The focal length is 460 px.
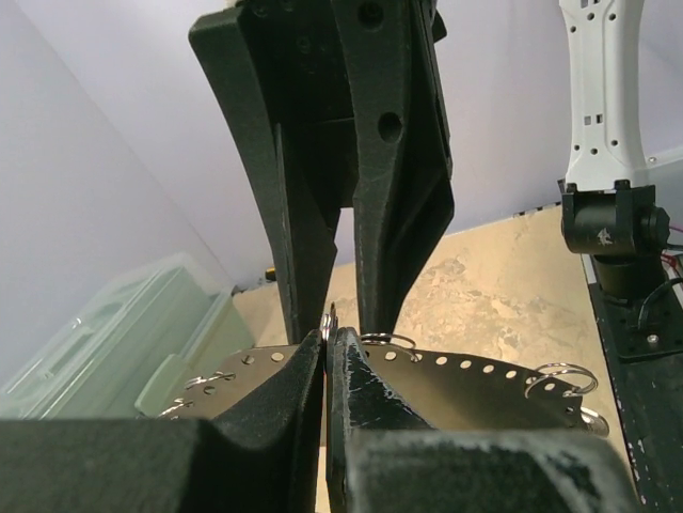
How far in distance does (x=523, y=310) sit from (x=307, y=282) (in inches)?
18.73

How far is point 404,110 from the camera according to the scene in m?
0.15

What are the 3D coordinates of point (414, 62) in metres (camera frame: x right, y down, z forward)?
(0.024, -0.063, 0.150)

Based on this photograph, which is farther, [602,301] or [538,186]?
[538,186]

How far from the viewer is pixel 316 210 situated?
178 mm

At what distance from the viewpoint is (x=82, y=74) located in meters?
0.86

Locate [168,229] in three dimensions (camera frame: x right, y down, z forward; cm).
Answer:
(-35.8, -5.6, 96.2)

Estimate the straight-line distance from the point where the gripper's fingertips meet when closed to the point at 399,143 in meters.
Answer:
0.07

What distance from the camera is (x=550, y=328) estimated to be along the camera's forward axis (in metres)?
0.53

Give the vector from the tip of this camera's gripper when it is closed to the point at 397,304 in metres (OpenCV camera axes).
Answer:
(0.023, -0.008, 0.022)

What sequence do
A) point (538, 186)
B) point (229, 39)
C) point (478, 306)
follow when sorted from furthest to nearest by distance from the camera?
point (538, 186) → point (478, 306) → point (229, 39)

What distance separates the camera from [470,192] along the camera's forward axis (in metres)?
0.80

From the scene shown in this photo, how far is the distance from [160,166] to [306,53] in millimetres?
873

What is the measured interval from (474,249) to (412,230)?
58.4 cm

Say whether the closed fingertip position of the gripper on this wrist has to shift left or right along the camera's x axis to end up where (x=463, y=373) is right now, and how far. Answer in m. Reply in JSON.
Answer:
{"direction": "right", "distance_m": 0.046}

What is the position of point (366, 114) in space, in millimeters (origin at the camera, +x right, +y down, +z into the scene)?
(8, -46, 148)

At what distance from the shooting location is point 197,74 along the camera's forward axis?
0.81 meters

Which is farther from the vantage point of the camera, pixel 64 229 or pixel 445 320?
pixel 64 229

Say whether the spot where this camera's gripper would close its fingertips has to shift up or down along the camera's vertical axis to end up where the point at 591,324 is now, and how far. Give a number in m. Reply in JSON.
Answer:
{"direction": "down", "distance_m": 0.051}

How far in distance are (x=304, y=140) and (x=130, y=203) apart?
0.83 metres

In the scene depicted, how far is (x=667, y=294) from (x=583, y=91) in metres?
0.23

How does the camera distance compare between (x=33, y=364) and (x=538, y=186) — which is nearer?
(x=33, y=364)

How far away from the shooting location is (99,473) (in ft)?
0.10

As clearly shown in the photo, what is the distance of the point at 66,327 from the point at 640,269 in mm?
784

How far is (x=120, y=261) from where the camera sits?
2.787 feet

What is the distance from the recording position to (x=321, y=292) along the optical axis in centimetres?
17.8

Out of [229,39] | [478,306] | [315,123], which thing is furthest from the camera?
[478,306]
